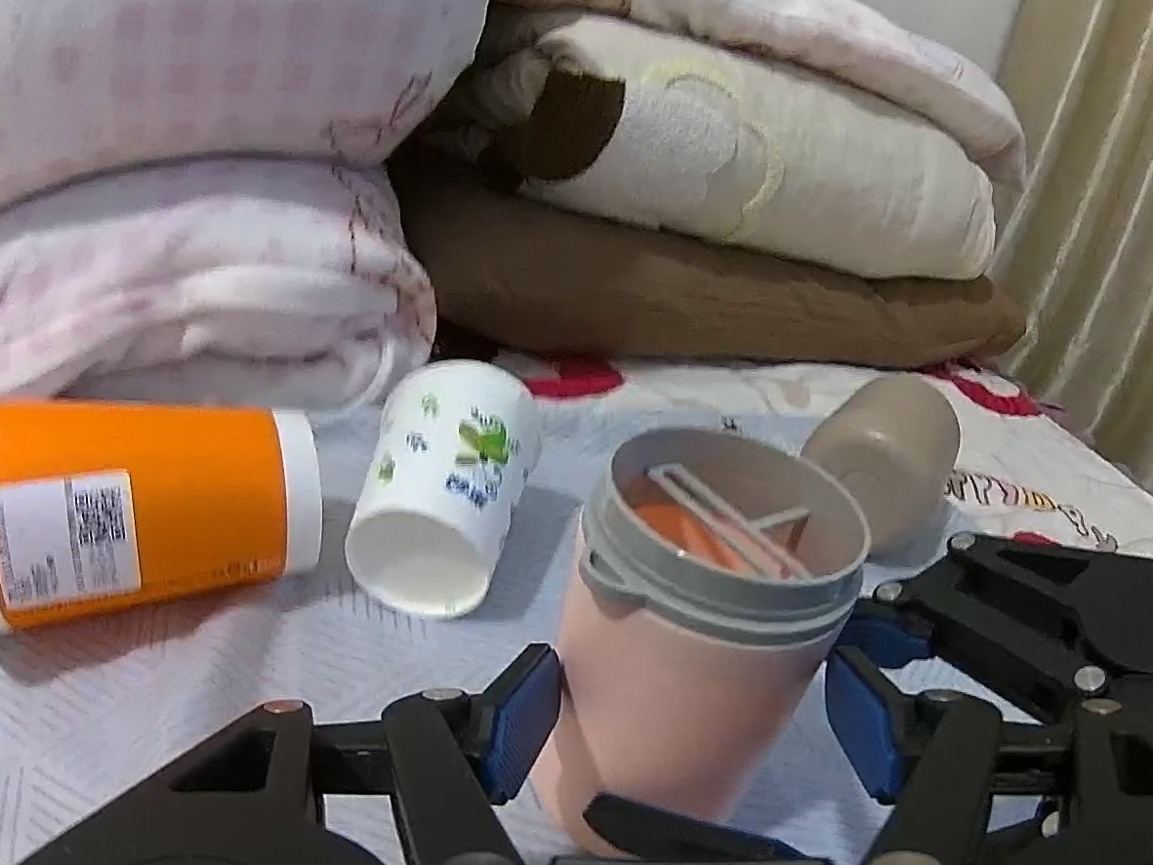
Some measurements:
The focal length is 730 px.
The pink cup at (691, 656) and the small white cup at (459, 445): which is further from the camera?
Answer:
small white cup
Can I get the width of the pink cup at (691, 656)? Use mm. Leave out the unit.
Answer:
54
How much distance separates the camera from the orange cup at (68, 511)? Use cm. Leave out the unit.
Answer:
16
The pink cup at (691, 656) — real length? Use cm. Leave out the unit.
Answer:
9
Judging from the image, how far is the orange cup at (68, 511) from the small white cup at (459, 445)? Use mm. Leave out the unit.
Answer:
141
